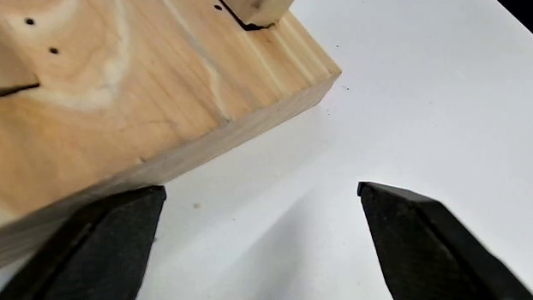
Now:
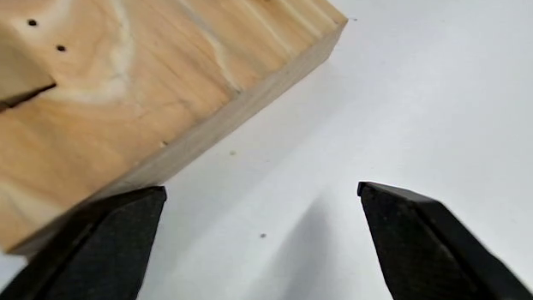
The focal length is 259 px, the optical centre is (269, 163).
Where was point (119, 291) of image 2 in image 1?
on the gripper
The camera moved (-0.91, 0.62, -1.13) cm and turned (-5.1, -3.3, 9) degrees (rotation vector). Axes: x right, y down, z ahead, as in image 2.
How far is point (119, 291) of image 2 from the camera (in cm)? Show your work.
Match in image 1: it moves with the camera, so can't triangulate
Depth ≈ 6.9 cm
